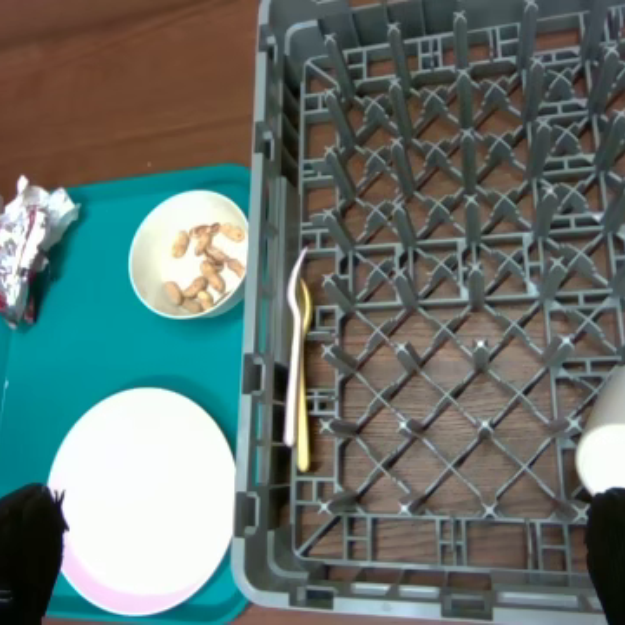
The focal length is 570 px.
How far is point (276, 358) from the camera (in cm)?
44.1
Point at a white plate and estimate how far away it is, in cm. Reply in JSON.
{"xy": [144, 466], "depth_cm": 50.3}
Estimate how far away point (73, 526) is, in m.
0.50
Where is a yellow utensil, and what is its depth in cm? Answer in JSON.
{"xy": [306, 297], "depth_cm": 46.4}
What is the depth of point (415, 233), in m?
0.47
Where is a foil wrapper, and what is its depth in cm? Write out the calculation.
Position in the image: (6, 240)
Edge pixels: (10, 201), (36, 315)
Span in the image = √((36 - 10)² + (315 - 201)²) = 117 px
True span ≈ 11.6 cm
Distance = focal length × true span / span in the image = 570 × 11.6 / 117 = 56.5 cm
